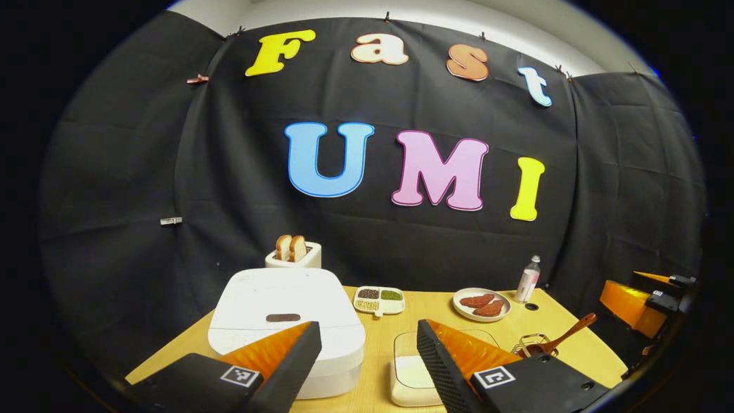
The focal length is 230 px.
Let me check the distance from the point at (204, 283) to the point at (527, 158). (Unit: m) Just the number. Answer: 1.450
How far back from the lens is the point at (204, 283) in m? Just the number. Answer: 0.717
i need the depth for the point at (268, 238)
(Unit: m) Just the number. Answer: 0.786
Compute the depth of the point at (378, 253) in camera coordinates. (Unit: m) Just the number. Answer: 0.788
